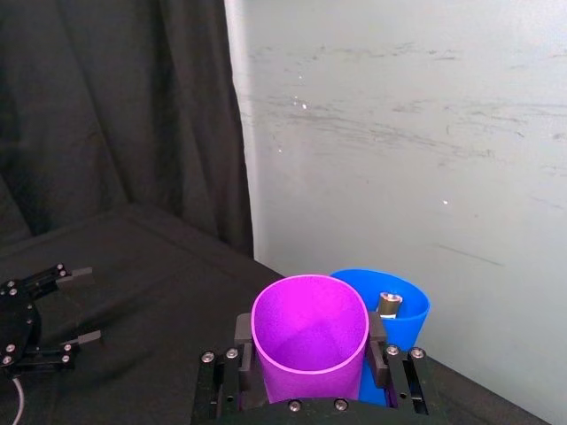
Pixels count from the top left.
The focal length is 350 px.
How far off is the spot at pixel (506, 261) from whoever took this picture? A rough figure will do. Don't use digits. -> Fifty-seven centimetres
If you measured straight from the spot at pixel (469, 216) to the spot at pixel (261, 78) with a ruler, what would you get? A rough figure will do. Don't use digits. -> Fifty-three centimetres
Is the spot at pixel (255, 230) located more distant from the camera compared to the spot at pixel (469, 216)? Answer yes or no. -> Yes
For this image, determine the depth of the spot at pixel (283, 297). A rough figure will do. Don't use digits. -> Seventeen centimetres
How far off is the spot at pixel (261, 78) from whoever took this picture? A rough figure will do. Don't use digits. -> Eighty-one centimetres
